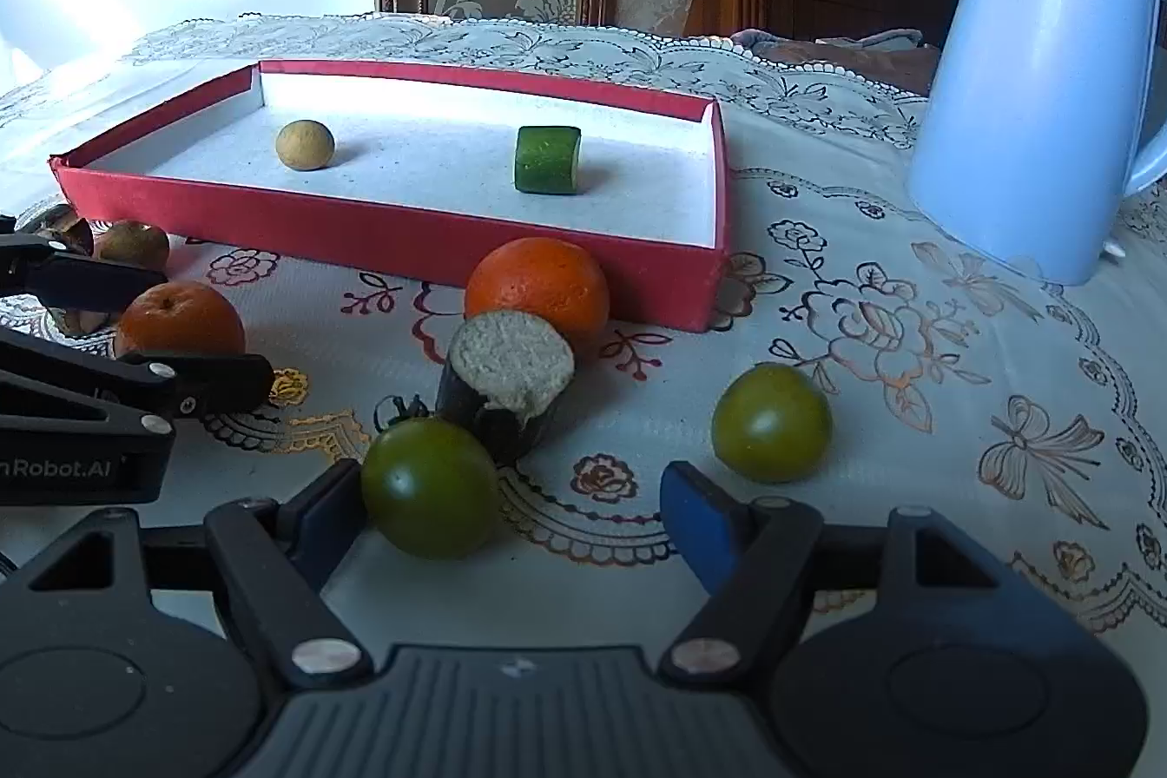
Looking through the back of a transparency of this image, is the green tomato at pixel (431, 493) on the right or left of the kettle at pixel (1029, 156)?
right
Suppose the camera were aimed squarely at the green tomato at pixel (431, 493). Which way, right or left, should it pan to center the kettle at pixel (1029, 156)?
right
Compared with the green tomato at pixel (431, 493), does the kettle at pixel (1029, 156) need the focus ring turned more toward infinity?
yes
